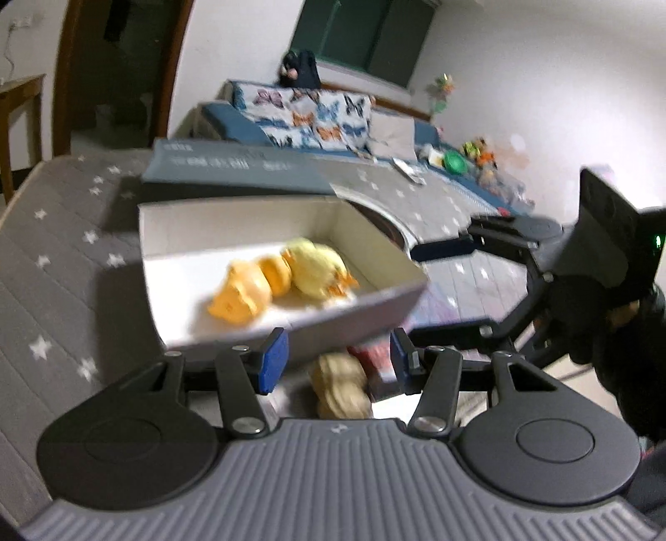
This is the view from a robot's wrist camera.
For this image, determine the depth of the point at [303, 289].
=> ~0.34 m
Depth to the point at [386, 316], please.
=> ~0.33 m
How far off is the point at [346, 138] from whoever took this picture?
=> ~2.37 m
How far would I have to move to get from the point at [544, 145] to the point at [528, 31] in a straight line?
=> ~1.38 m
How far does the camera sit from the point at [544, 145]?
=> ~2.48 m
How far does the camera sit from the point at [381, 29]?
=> ~2.92 m
